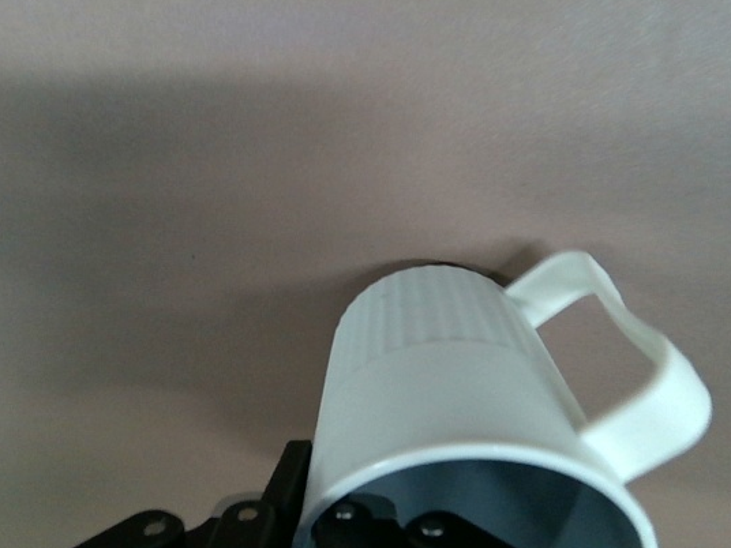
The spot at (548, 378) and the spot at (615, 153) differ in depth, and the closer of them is the spot at (548, 378).
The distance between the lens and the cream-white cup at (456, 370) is 127 mm.
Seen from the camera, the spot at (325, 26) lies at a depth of 173 mm.
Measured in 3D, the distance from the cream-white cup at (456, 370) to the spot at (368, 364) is 26 mm.
